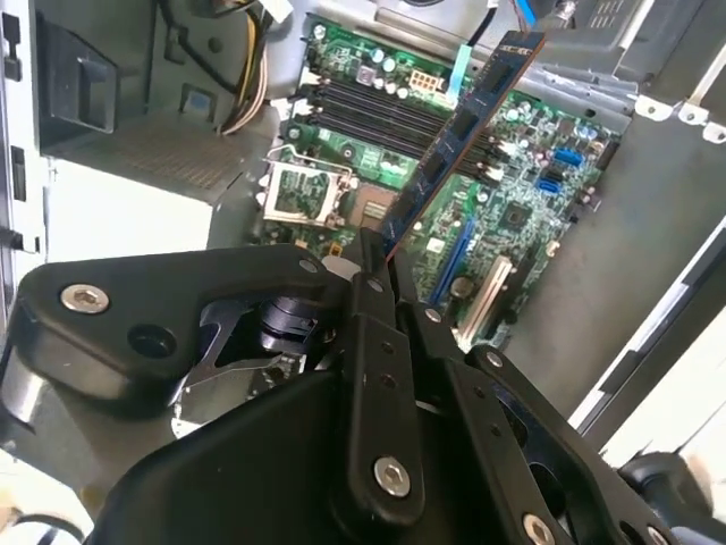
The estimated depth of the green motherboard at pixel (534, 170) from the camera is 34.9 cm.
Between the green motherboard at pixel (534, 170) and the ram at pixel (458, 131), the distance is 23.4 cm.
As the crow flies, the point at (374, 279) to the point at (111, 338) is 7.3 cm.
